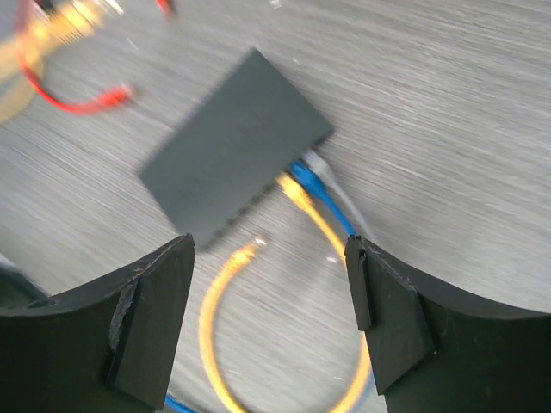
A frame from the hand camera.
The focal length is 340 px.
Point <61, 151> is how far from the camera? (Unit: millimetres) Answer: 375 millimetres
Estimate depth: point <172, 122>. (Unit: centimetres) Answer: 33.4 centimetres
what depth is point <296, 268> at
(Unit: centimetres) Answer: 28.8 centimetres
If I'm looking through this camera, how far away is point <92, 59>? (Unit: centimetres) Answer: 37.1 centimetres
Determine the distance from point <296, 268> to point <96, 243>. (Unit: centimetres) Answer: 21.6 centimetres
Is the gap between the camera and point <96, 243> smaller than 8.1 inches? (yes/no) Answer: no
